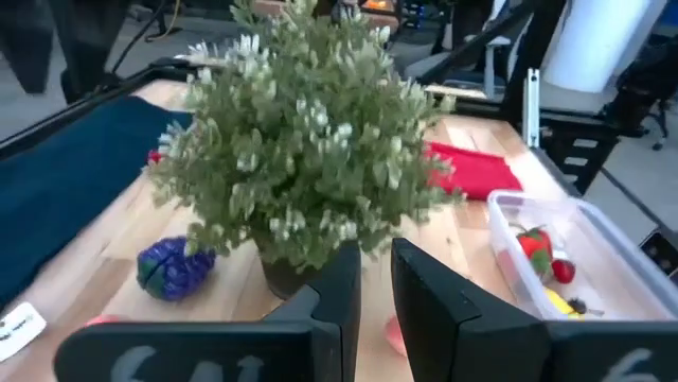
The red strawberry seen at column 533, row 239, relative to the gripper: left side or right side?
right

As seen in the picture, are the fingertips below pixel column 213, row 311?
no

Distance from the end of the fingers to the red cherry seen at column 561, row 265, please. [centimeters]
roughly 30.8 centimetres

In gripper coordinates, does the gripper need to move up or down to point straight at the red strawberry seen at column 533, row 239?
down

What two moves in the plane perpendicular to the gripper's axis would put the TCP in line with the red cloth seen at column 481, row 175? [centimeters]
right 18.4 centimetres, down 8.4 centimetres

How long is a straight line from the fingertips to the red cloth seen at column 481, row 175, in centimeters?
roughly 41.8 centimetres

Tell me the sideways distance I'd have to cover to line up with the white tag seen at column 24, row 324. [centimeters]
left 23.5 centimetres

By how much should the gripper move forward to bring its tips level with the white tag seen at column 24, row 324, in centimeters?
roughly 9.7 centimetres

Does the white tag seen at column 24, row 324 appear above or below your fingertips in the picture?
below

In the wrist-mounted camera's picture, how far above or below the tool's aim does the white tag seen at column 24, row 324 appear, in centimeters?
down 11.3 centimetres

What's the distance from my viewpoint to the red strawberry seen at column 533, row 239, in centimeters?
roughly 33.3 centimetres

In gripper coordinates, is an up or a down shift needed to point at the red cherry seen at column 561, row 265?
down

